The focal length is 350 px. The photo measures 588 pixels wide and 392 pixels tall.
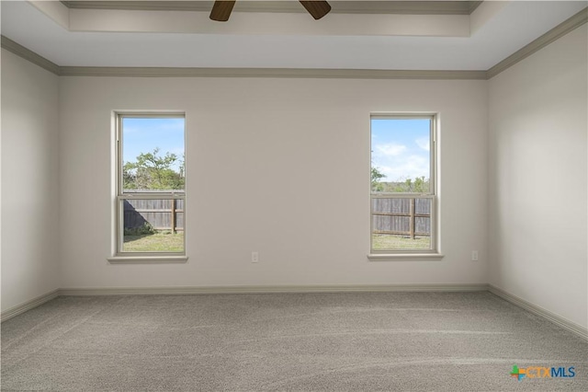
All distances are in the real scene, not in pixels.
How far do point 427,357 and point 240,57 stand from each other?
3.28 metres

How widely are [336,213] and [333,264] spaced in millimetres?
614

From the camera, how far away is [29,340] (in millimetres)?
2844

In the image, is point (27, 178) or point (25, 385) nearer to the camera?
point (25, 385)

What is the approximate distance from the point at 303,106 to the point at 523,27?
7.29ft

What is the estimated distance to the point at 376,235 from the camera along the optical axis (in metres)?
4.36

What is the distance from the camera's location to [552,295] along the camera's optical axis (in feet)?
10.6

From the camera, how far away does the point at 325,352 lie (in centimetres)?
262

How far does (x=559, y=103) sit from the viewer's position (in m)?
3.13

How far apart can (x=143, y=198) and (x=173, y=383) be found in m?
2.53

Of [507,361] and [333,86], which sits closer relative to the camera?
[507,361]

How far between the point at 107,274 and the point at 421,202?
12.7 feet

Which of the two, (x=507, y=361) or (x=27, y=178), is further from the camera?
(x=27, y=178)

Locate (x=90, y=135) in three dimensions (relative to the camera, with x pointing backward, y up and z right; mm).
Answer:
(-4074, 697, -2359)

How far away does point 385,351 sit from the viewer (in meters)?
2.64

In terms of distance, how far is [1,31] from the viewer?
3158 mm

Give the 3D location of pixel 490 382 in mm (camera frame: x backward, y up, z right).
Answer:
(-2219, -1174, 1238)

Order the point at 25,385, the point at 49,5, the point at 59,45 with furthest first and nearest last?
1. the point at 59,45
2. the point at 49,5
3. the point at 25,385

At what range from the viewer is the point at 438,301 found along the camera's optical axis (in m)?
3.84

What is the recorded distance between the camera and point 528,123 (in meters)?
3.53

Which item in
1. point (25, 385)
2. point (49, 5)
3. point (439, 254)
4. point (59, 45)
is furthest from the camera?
point (439, 254)

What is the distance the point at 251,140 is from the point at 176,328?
7.08 ft

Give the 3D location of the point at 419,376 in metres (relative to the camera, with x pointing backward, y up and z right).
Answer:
(-2.29, -1.17, 0.82)
